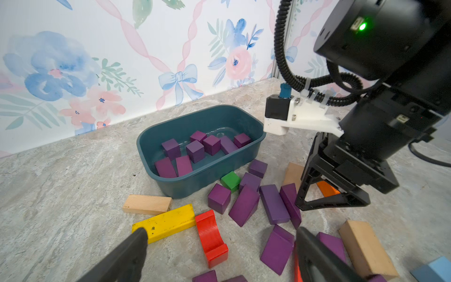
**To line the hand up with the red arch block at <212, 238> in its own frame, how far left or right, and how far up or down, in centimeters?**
Left by 1.3 centimeters, down by 12.0 centimeters.

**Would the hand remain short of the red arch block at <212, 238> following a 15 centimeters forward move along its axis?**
No.

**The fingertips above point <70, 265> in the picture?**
Yes.

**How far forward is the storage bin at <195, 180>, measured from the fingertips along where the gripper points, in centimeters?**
14.1 centimeters.

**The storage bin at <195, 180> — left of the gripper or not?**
Yes.

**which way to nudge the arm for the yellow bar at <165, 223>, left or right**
Left.

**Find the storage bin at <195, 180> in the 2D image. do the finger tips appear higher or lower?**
Lower.

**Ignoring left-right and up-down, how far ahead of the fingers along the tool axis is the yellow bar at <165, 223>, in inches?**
3.8 inches.

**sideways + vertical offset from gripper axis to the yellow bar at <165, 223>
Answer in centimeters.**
Left by 8.3 centimeters, down by 11.6 centimeters.

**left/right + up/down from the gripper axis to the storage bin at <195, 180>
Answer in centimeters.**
Left by 4.3 centimeters, down by 7.8 centimeters.

